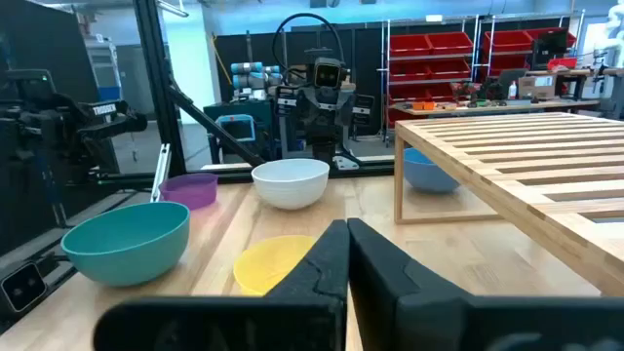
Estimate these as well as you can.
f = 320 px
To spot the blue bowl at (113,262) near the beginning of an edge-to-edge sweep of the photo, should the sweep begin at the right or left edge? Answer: left
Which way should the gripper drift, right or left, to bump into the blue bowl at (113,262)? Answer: left
